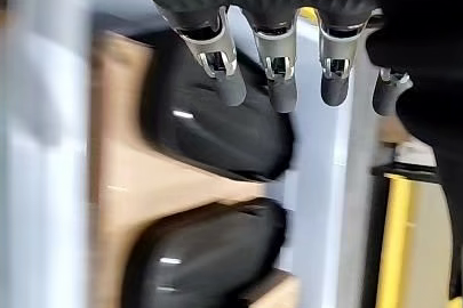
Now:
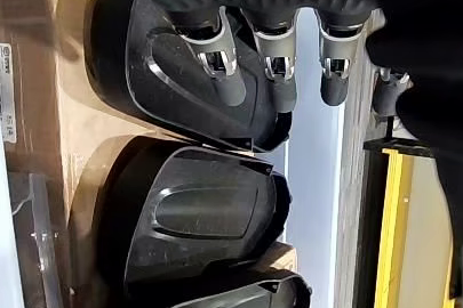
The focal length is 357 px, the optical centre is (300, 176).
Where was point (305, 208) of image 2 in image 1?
[308, 230]
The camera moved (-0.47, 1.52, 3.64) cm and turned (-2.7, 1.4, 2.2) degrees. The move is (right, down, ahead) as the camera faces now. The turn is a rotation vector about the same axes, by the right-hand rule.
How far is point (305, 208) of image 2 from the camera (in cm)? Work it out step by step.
In image 1: (308, 230)
Lens distortion: small
Corrected for the turn = (308, 230) rotated by (2.7, -1.4, -2.2) degrees = (301, 213)
Parallax in y = 213 - 208 = 5 px, too small to triangulate
Estimated depth ≈ 49.2 cm
